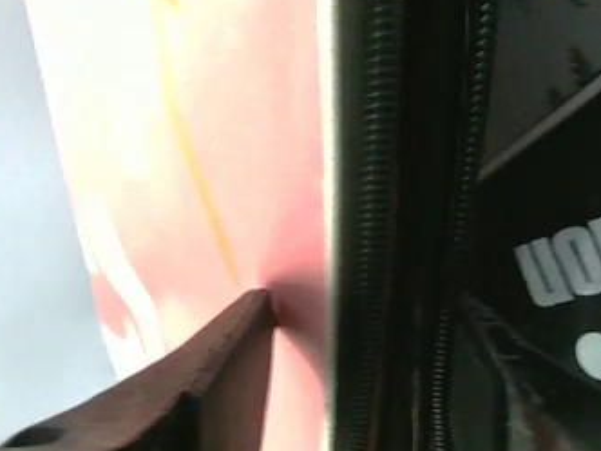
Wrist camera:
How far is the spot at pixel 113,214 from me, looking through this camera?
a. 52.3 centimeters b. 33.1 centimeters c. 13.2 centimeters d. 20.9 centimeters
d. 20.9 centimeters
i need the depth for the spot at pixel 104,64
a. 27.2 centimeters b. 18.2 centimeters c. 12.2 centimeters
b. 18.2 centimeters
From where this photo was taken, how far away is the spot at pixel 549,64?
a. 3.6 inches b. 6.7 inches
b. 6.7 inches
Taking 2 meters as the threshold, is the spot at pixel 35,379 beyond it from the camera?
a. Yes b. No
b. No
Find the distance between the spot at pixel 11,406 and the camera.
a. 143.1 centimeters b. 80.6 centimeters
b. 80.6 centimeters
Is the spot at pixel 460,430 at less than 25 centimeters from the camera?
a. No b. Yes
b. Yes
